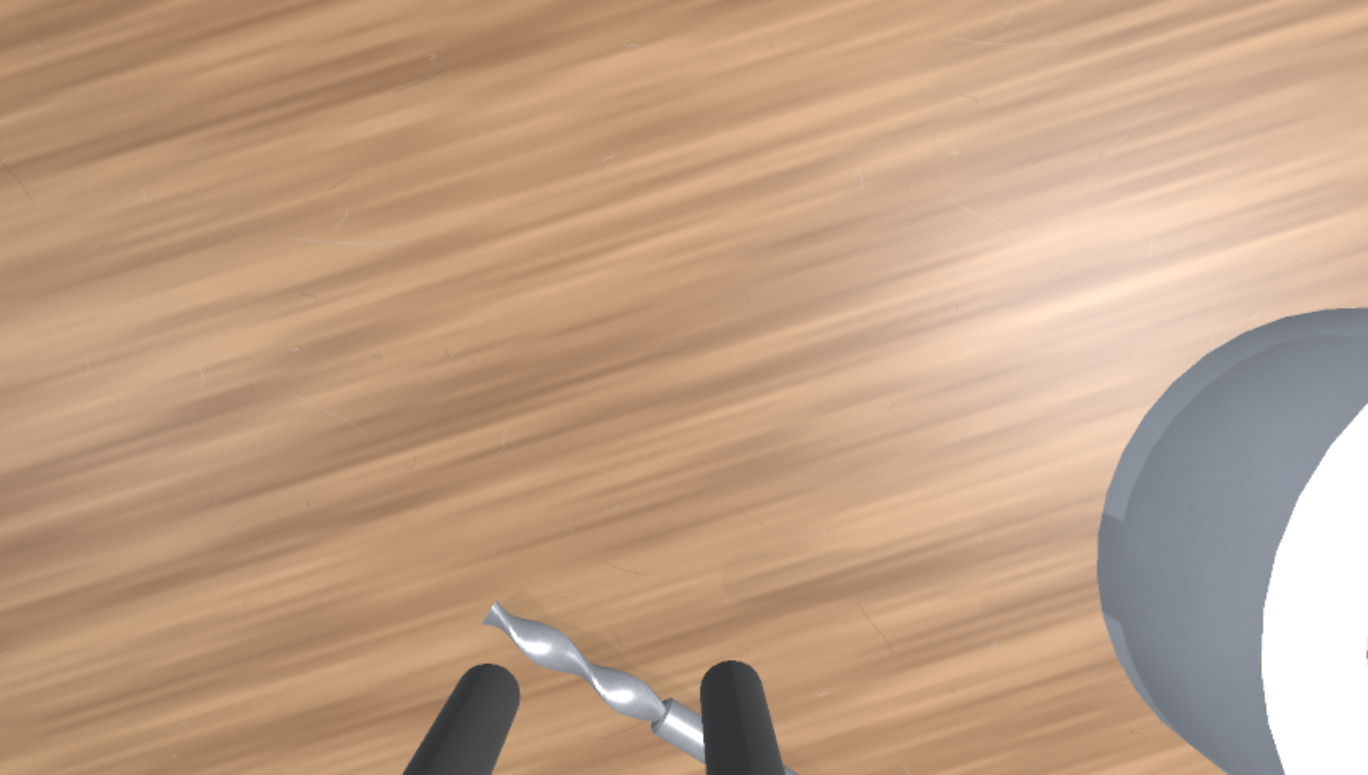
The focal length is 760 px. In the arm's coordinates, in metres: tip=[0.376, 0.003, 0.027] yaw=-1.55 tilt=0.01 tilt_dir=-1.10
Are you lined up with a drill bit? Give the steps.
Drill bit: at (607, 682)
Where the gripper would land: (626, 585)
Offset right in the picture ≈ -0.003 m
Offset up in the picture ≈ -0.019 m
Picture right, in the arm's axes = (cos(yaw), sin(yaw)) = (cos(-1.55), sin(-1.55)) = (0.021, -1.000)
Picture up, in the arm's axes = (-sin(yaw), cos(yaw)) = (1.000, 0.021)
Move = offset right * picture right + offset up * picture up = -0.003 * (0.021, -1.000) + (-0.019) * (1.000, 0.021) = (-0.019, 0.003) m
Goal = tip + move = (0.376, 0.003) + (-0.019, 0.003) = (0.357, 0.006) m
Length of the move = sqrt((-0.019)^2 + 0.003^2) = 0.019 m
Lined up (within 0.02 m)? 0.019 < 0.02, so yes
